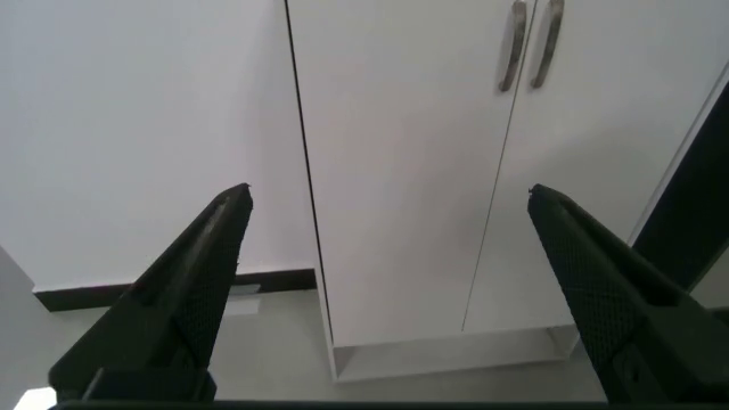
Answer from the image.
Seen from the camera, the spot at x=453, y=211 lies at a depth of 0.399 meters.
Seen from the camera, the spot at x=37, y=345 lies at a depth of 0.630 meters.
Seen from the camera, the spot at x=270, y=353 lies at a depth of 0.609 meters.
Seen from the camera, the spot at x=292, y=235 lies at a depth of 0.625 meters.
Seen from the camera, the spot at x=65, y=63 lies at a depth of 0.433 meters.
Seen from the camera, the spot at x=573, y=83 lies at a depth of 0.318 meters.
